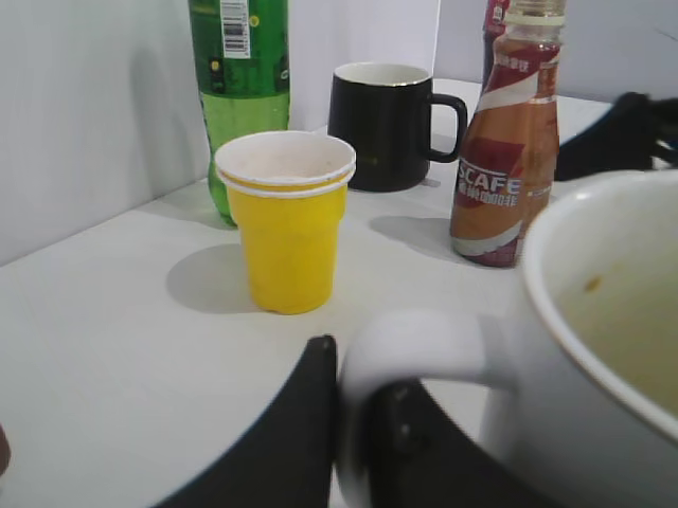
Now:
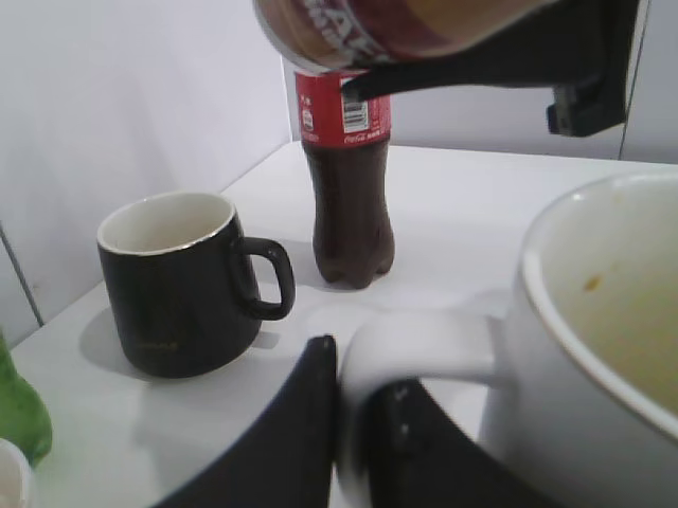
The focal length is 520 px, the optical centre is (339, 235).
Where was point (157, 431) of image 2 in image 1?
[359, 212]
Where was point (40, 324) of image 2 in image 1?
hidden
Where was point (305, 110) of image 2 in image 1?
[497, 6]
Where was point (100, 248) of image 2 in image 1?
[337, 80]
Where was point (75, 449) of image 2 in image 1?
hidden
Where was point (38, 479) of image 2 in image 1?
hidden
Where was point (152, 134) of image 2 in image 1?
[346, 34]
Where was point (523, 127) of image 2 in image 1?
[654, 87]
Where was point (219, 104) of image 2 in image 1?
[392, 26]
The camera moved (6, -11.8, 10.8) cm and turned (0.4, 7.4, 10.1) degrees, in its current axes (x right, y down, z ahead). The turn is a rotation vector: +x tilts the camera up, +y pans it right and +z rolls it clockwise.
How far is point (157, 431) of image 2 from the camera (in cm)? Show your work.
Match in image 1: (359, 212)
Lens distortion: small
Without the rotation = (359, 212) rotated by (-0.4, -7.4, -10.1) degrees = (288, 218)
Disparity in y = 218 - 431 = -213 px
Pixels from centre = 218 - 235 = -17 px
Depth = (focal length × move down - pixels from centre × move ahead) / disparity = (520 × (-11.8) - (-17) × 10.8) / (-213) = (-6136 - (-183.6)) / (-213) = -5952.4 / (-213) = 27.9 cm
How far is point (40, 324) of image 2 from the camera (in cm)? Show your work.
Match in image 1: hidden, so can't triangulate
Estimated depth ≈ 37.3 cm
